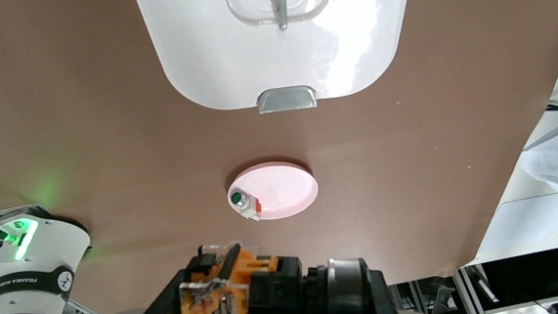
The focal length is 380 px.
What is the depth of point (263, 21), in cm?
34.3
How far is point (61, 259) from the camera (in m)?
0.715
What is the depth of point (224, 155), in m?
0.685
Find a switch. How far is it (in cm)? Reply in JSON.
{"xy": [245, 203], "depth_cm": 77.1}
